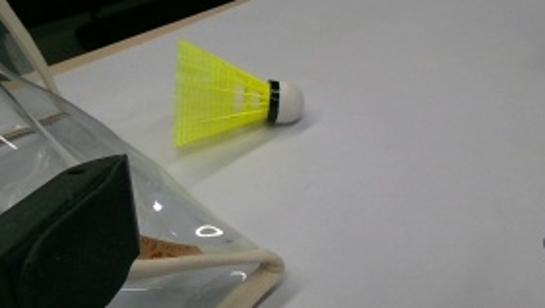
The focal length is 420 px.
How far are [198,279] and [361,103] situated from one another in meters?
0.169

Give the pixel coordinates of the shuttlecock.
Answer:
(231,95)

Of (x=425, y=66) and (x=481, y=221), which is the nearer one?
(x=481, y=221)

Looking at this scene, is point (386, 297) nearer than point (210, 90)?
Yes

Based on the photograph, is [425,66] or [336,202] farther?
[425,66]

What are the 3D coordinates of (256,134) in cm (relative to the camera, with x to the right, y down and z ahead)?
(-0.9, -1.2, 27.2)

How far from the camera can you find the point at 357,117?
272mm

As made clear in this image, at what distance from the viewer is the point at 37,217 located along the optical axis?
70 mm

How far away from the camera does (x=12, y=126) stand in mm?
305

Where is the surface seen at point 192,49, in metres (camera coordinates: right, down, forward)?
(-0.046, -0.062, 0.256)

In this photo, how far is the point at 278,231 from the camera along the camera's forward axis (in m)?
0.196

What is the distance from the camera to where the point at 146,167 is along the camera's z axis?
0.256 metres

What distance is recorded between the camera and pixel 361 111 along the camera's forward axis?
278 mm

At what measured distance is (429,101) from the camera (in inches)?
10.92

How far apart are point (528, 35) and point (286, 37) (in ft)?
0.713

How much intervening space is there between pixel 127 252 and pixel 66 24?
64.67 inches

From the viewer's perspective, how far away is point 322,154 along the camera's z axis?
0.243 meters

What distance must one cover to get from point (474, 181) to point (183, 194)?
0.151 meters
